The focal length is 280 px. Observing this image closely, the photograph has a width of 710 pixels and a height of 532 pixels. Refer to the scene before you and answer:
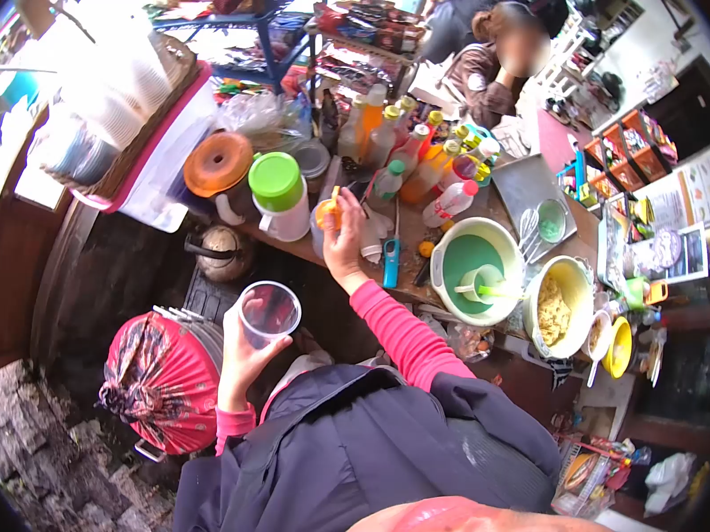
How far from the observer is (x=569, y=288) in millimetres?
697

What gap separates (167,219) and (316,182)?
0.414 metres

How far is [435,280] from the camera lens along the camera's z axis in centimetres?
60.6

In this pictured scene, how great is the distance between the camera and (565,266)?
682 mm

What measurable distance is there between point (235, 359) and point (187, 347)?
266 millimetres

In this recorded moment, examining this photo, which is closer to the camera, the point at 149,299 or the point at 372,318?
the point at 372,318

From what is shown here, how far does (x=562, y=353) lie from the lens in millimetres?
616

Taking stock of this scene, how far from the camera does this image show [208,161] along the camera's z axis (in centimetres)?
43.2

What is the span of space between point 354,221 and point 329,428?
1.074 ft

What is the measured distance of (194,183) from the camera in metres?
0.420

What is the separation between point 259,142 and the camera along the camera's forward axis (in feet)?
1.630

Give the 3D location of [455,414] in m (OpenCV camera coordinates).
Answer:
(0.096, 0.142, 0.222)

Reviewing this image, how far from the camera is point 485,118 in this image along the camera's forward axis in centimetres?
70.7

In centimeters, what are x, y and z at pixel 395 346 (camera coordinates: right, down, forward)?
(6.6, 13.1, 43.1)

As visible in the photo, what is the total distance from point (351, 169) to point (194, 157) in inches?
14.98

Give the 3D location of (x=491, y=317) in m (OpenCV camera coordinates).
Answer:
(0.345, 0.131, 0.623)

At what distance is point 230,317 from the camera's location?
0.377m

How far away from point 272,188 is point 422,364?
0.358 meters

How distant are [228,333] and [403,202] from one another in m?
0.538
